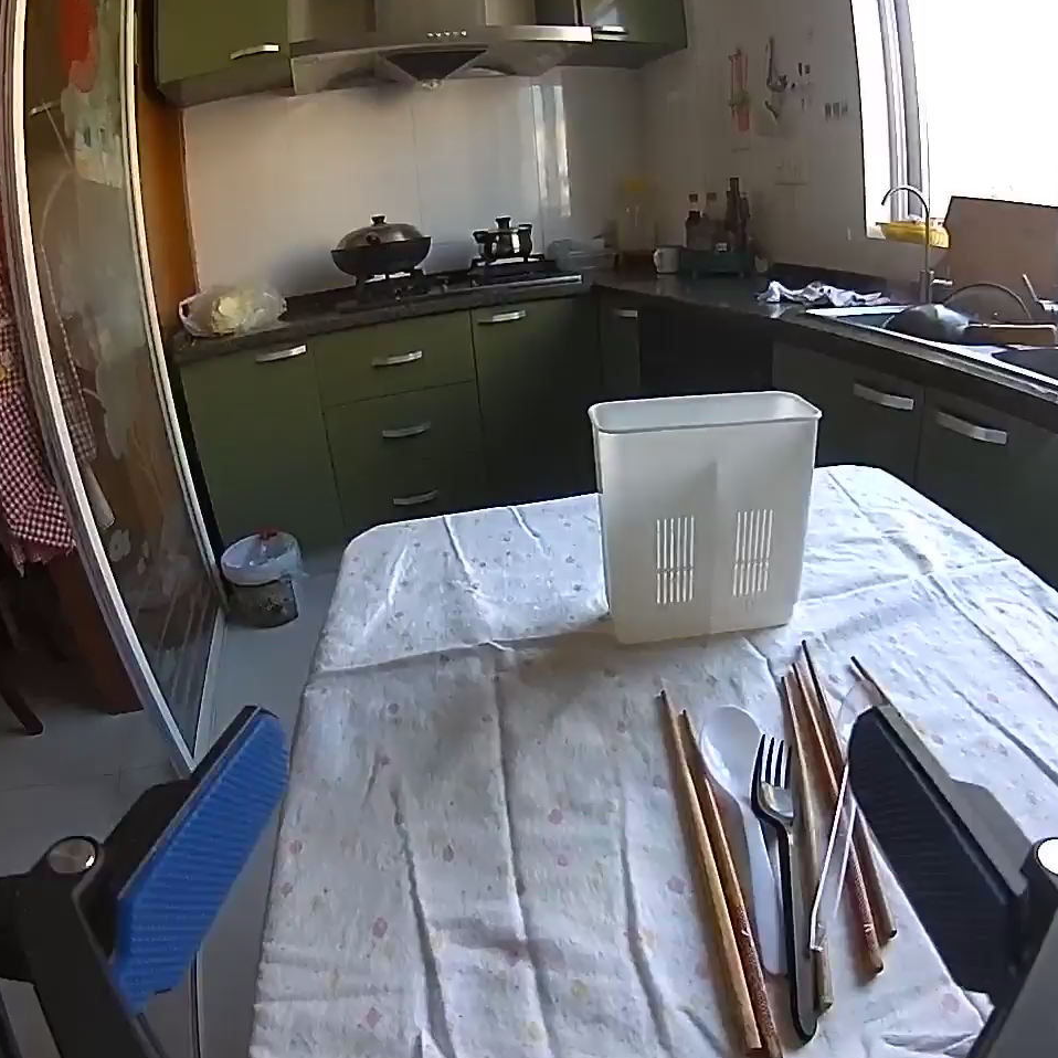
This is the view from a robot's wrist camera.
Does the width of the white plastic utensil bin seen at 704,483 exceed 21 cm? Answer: No.
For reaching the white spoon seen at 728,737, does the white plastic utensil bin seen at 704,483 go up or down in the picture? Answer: Down.
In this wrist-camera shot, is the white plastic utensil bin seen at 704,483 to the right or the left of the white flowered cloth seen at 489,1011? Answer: Right.
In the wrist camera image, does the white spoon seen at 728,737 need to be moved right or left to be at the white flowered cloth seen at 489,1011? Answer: Left.
